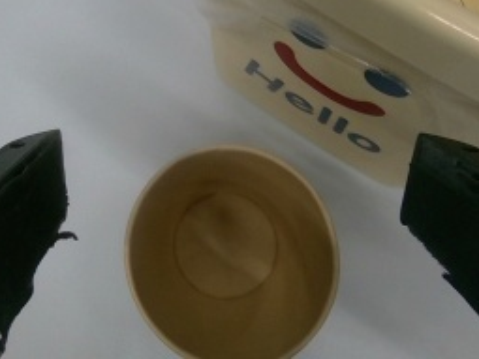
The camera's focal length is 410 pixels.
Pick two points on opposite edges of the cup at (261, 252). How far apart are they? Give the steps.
True span ~ 7.1 cm
Edge pixels: (126, 252), (337, 252)
Span in pixels = 337 - 126 = 211 px
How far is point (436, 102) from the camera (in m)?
0.112
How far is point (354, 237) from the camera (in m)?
0.215
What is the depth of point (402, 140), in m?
0.151
